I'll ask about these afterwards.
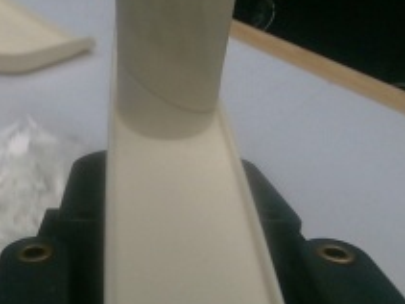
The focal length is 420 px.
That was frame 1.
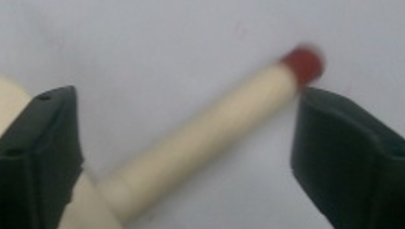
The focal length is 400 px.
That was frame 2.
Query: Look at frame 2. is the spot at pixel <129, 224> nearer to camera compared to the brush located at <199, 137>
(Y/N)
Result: Y
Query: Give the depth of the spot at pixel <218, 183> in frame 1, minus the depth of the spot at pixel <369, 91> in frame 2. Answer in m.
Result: -0.165 m
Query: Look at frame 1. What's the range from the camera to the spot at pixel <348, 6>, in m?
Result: roughly 1.730 m
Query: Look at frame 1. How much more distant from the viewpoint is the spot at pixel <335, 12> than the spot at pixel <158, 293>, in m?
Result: roughly 1.710 m
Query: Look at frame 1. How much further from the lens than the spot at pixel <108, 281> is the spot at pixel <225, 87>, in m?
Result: roughly 0.311 m
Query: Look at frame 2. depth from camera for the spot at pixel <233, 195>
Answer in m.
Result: roughly 0.192 m
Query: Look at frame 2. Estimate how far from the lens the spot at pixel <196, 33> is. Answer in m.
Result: roughly 0.232 m
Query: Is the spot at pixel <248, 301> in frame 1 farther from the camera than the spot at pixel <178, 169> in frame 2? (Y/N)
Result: N
